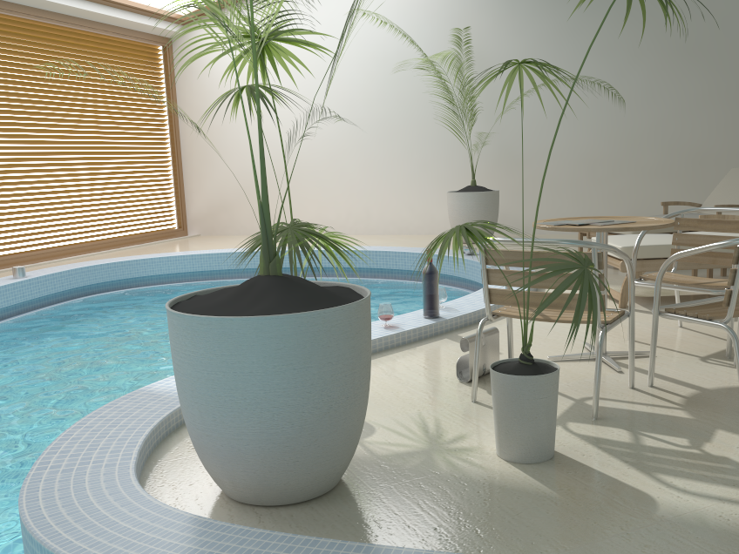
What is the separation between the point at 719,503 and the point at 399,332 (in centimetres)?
238

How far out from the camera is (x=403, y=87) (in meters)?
10.8

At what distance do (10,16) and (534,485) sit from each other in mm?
9204

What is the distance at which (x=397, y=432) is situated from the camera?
3.06 m

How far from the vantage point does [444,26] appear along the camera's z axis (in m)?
10.4

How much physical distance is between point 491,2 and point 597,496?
8.91 meters

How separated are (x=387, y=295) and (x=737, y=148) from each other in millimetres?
4985

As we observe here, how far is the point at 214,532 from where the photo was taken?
2.12 m

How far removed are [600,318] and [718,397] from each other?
623 millimetres

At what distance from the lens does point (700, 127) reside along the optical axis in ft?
31.2

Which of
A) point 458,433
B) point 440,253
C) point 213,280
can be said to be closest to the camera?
point 440,253

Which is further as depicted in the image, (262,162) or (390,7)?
(390,7)

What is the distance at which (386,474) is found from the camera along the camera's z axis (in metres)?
2.66

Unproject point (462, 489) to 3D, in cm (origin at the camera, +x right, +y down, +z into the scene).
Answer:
(30, 70, 250)

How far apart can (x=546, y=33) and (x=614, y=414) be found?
787cm

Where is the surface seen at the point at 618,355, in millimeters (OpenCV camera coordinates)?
(1305, 413, 4011)

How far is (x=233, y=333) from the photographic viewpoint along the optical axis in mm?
2228

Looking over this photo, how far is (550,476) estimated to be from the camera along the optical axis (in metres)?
2.57

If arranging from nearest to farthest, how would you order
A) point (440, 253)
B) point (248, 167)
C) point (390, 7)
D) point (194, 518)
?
point (194, 518), point (440, 253), point (390, 7), point (248, 167)

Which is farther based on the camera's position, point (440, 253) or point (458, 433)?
point (458, 433)

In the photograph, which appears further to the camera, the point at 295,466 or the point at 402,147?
the point at 402,147

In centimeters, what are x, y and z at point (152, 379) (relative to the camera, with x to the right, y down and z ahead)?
(-139, 66, 497)

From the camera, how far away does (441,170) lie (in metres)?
10.8
